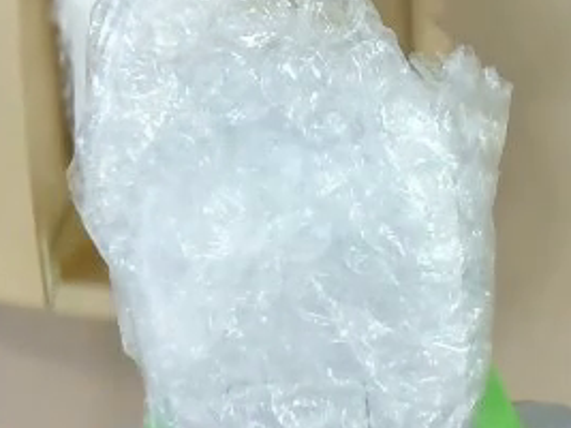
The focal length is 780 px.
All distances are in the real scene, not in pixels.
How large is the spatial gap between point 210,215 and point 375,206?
0.077 ft

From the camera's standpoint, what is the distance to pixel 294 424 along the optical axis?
114 millimetres

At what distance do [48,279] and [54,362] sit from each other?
135 mm

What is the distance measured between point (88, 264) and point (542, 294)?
245mm

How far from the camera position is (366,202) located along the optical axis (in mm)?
110

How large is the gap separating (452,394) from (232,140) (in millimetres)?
50

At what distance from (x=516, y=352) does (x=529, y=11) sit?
0.625ft

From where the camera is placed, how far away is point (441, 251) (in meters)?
0.111

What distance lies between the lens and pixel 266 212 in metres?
0.111

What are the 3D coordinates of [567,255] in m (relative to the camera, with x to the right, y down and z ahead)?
(0.155, 0.025, 0.409)

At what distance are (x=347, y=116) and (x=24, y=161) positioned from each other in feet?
0.935

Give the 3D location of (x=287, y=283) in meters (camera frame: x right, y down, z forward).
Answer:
(0.000, 0.010, 0.111)

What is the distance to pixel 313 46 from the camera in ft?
0.360

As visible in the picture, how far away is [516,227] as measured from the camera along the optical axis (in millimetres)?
411

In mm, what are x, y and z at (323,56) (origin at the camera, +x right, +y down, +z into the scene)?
(5, -22, 110)

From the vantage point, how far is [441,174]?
110 millimetres

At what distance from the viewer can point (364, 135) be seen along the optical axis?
0.109m

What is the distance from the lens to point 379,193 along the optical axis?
110mm
